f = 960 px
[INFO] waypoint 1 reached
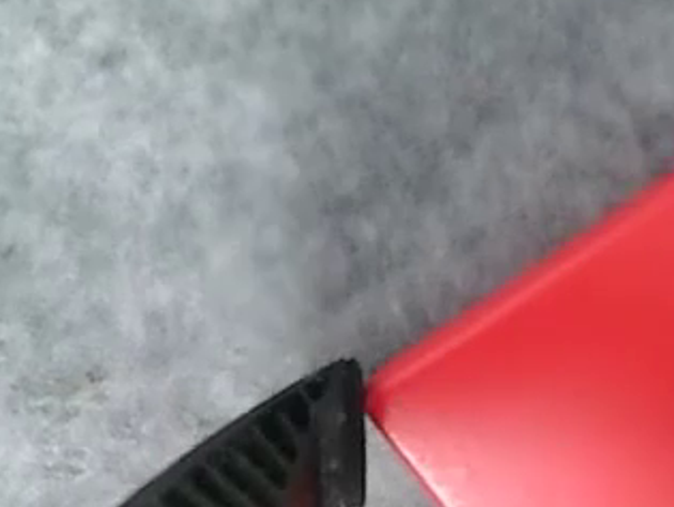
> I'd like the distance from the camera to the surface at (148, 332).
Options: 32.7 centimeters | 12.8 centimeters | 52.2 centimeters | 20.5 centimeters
12.8 centimeters
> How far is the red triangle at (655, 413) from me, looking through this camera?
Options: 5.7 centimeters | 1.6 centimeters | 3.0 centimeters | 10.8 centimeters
10.8 centimeters
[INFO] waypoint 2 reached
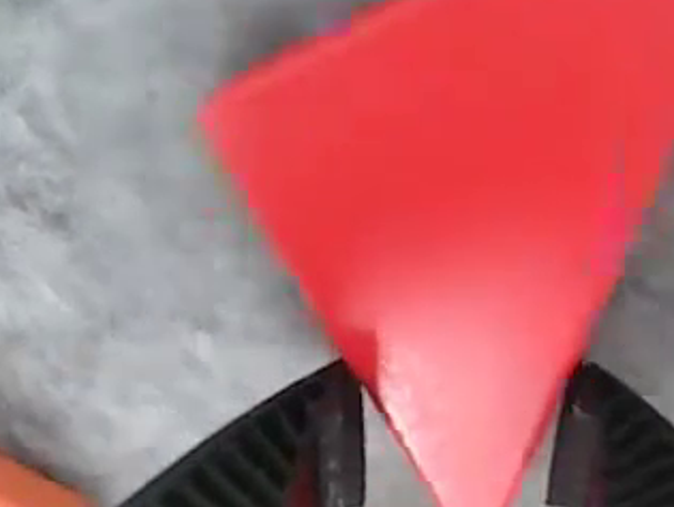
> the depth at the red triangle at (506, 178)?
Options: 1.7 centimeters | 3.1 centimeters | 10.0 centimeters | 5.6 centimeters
10.0 centimeters
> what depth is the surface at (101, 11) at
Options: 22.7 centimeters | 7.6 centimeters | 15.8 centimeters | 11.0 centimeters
11.0 centimeters
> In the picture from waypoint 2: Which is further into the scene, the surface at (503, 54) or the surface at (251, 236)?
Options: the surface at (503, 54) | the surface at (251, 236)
the surface at (251, 236)
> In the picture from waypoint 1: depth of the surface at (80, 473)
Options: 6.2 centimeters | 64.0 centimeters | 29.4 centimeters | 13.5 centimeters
13.5 centimeters
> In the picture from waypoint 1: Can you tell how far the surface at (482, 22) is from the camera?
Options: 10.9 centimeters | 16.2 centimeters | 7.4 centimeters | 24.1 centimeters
10.9 centimeters
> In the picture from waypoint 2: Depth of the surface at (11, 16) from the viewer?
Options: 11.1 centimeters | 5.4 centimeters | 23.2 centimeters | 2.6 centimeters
11.1 centimeters
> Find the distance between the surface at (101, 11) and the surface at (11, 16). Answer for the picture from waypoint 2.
1.0 centimeters
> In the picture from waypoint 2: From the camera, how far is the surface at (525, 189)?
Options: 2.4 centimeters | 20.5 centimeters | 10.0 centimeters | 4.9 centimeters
10.0 centimeters
